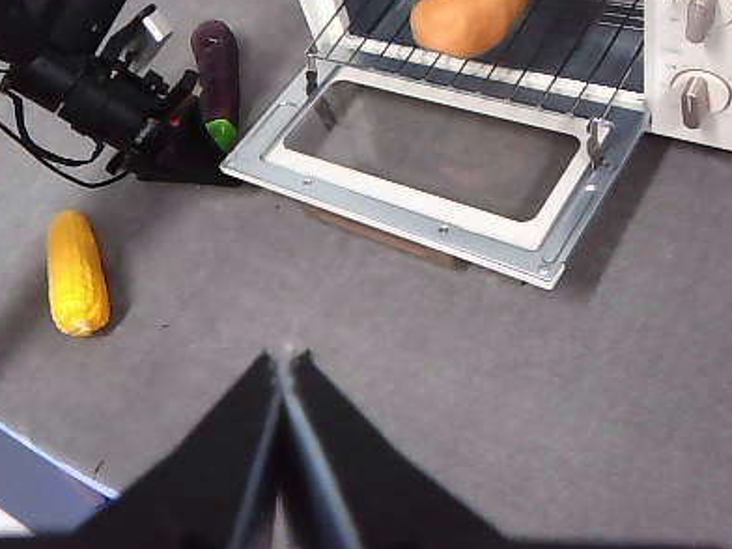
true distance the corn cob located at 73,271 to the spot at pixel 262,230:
6.2 inches
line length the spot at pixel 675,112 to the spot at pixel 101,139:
17.3 inches
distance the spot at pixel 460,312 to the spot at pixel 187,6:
19.9 inches
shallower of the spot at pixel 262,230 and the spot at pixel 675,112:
the spot at pixel 675,112
